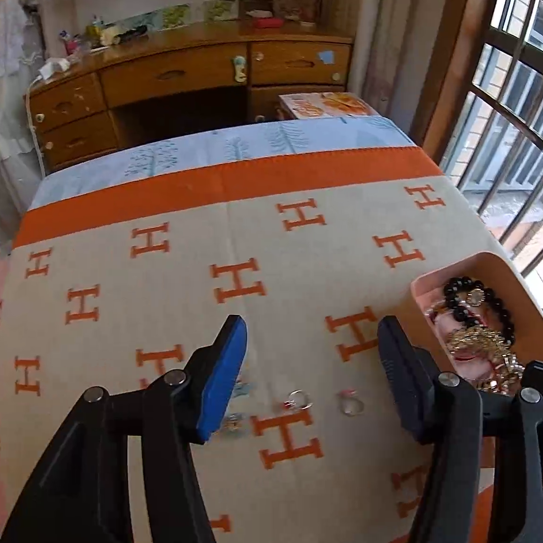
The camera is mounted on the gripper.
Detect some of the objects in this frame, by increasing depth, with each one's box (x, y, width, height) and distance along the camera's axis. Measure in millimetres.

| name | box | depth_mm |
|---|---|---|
| gold bracelet | [447, 326, 77, 68] | 205 |
| silver ring | [338, 390, 26, 27] | 208 |
| silver ring | [285, 390, 28, 20] | 209 |
| black bead bracelet | [443, 276, 73, 69] | 266 |
| wooden desk | [30, 22, 322, 148] | 692 |
| cardboard box | [280, 92, 98, 27] | 724 |
| red case | [253, 18, 31, 10] | 780 |

